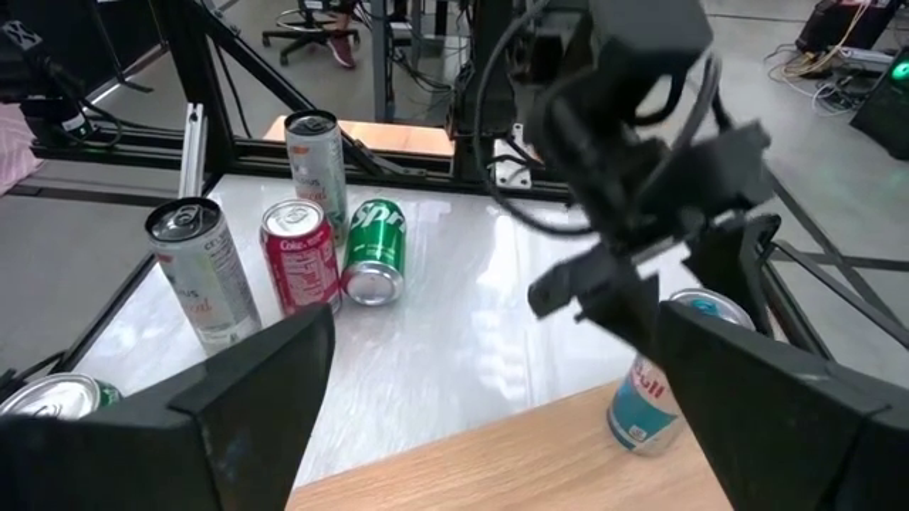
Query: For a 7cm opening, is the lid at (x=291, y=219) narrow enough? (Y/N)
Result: Y
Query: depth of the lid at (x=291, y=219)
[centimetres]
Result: 42.3cm or so.
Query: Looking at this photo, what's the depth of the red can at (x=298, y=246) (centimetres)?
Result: The camera is 41.1cm from the red can at (x=298, y=246).
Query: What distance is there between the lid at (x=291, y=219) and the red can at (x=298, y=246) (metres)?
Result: 0.030m or so.
